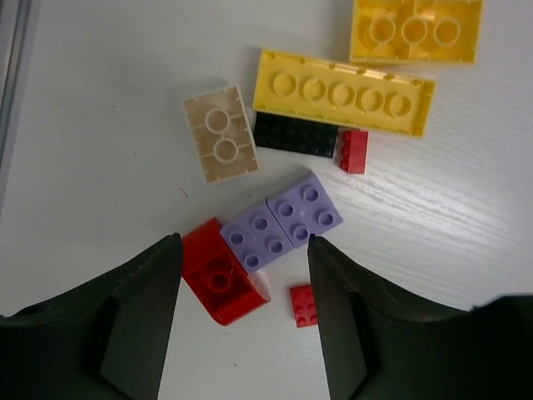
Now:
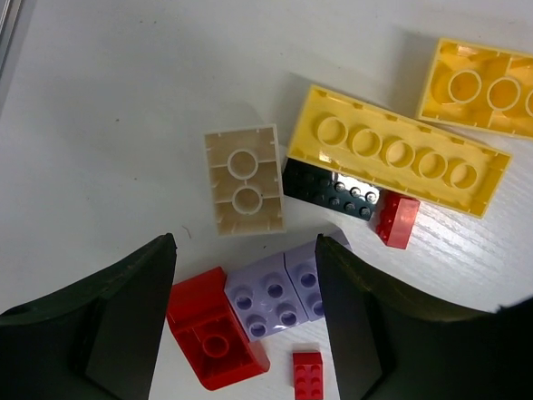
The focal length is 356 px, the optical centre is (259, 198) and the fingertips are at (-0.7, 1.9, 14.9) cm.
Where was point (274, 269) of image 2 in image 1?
[258, 208]
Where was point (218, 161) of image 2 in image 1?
[197, 122]
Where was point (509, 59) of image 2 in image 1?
[414, 3]
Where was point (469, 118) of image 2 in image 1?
[391, 55]
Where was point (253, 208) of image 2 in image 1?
[232, 157]
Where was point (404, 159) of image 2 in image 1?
[349, 99]
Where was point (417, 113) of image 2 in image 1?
[349, 57]
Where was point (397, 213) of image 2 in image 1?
[351, 145]
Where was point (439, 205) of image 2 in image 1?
[384, 132]
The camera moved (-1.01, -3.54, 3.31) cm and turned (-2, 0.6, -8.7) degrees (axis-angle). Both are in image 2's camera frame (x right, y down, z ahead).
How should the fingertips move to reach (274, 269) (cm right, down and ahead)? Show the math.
In image 1: (258, 208)
Lens distortion: small
With the camera's turn undone = (258, 208) rotated by (2, -0.6, 8.7) degrees = (254, 195)
Disparity in y = 195 - 269 = -74 px
Pixels from centre = 195 - 198 = -3 px
Depth = (focal length × move down - pixels from centre × move ahead) / disparity = (356 × (-3.54) - (-3) × 3.31) / (-74) = (-1260.24 - (-9.93)) / (-74) = -1250.31 / (-74) = 16.9 cm
Right of the camera = (x - centre x) × depth / focal length = (274 - 259) × 16.9 / 356 = 0.7 cm
Down from the camera = (y - centre y) × depth / focal length = (269 - 198) × 16.9 / 356 = 3.4 cm
From the fingertips = (right, down, depth) - fingertips = (0.7, 3.4, 16.9) - (-0.7, 1.9, 14.9) = (1.4, 1.5, 2.0) cm
Is that point where the fingertips would close? no
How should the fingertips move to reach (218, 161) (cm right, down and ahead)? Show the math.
In image 1: (197, 122)
Lens distortion: small
With the camera's turn undone = (197, 122) rotated by (2, -0.6, 8.7) degrees = (206, 100)
Disparity in y = 100 - 161 = -61 px
Pixels from centre = 100 - 198 = -98 px
Depth = (focal length × move down - pixels from centre × move ahead) / disparity = (356 × (-3.54) - (-98) × 3.31) / (-61) = (-1260.24 - (-324.38)) / (-61) = -935.86 / (-61) = 15.3 cm
Right of the camera = (x - centre x) × depth / focal length = (218 - 259) × 15.3 / 356 = -1.8 cm
Down from the camera = (y - centre y) × depth / focal length = (161 - 198) × 15.3 / 356 = -1.6 cm
From the fingertips = (right, down, depth) - fingertips = (-1.8, -1.6, 15.3) - (-0.7, 1.9, 14.9) = (-1.1, -3.5, 0.4) cm
Is that point where the fingertips would close? no
